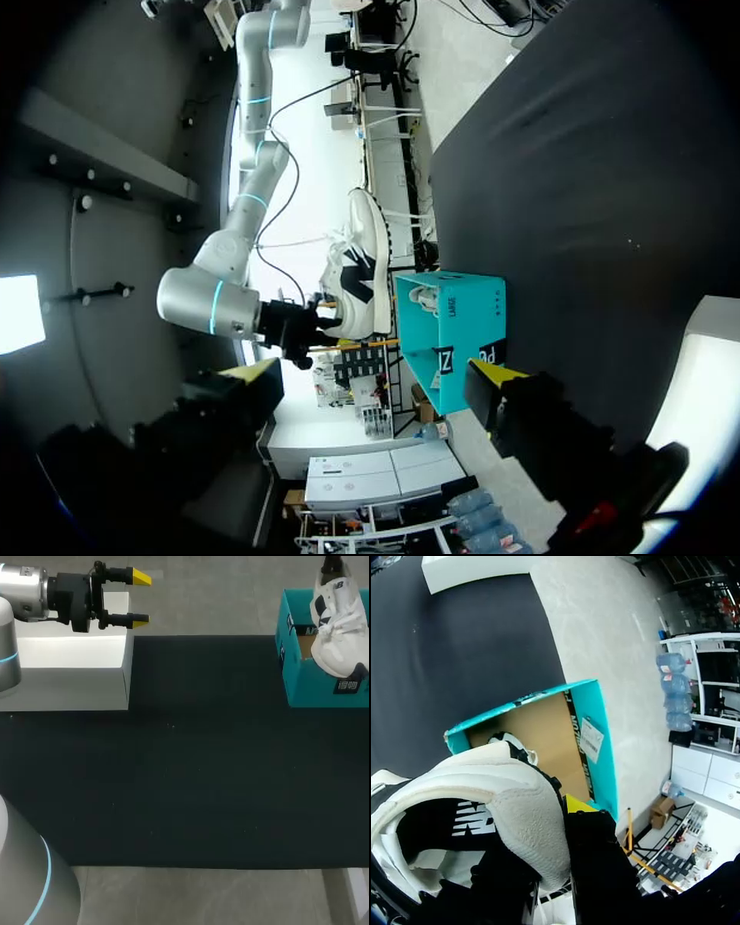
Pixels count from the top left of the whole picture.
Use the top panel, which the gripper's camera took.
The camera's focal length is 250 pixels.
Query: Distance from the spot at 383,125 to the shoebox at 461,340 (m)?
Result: approx 3.564 m
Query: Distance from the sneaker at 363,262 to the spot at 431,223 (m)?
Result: approx 2.657 m
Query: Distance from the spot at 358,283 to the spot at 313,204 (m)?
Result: approx 2.983 m
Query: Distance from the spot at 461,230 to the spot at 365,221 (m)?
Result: approx 0.334 m
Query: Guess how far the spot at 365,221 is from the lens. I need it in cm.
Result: About 44.1 cm from the camera.
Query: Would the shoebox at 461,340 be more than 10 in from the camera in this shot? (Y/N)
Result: Y
